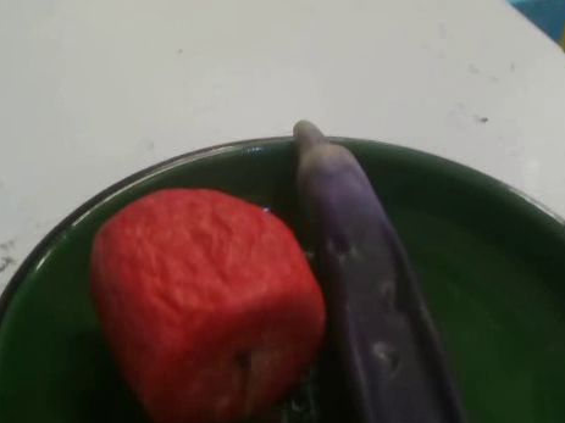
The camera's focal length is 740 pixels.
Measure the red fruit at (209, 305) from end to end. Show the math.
Actual span: about 7.8 cm
Edge pixels: (155, 193), (259, 410)
Span in the image = sqrt((259 - 155)^2 + (410 - 193)^2) = 241 px
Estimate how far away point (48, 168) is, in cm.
33.0
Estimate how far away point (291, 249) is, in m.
0.222
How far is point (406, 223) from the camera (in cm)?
30.5
